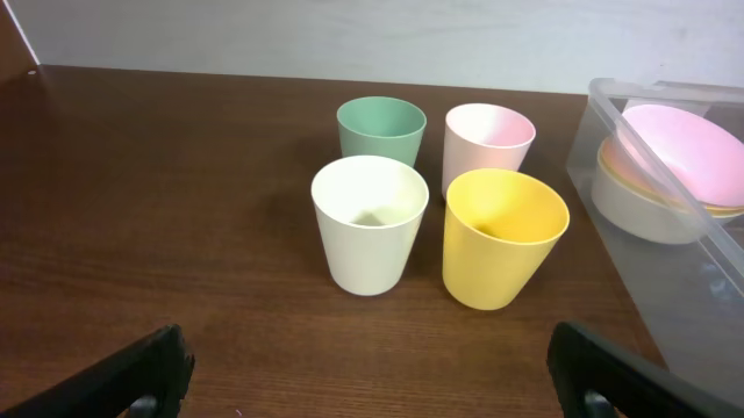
In which direction, rightward or leftward from the camera, would a sideways sweep of the green cup at (380, 121) bring it into contact with the yellow plastic cup at (507, 213)?
Answer: rightward
If the green cup at (380, 121) were nudged slightly to the right in the image, would the gap between it and the yellow plastic cup at (507, 213) in the photo shrink?
Answer: yes
After applying np.flipud to the image, which would appear higher, the green cup at (380, 121) or the yellow plastic cup at (507, 213)?
Answer: the yellow plastic cup
